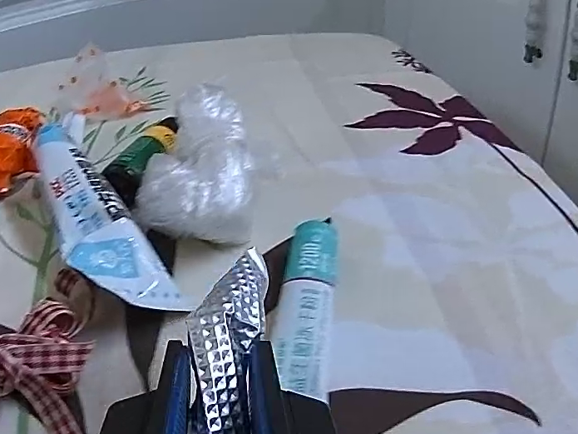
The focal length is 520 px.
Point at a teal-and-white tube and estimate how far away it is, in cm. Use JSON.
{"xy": [303, 319], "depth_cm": 17.2}
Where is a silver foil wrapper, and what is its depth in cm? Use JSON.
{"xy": [225, 326], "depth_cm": 11.8}
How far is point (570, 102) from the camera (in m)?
0.55
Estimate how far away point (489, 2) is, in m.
0.62
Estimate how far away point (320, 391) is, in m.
0.15
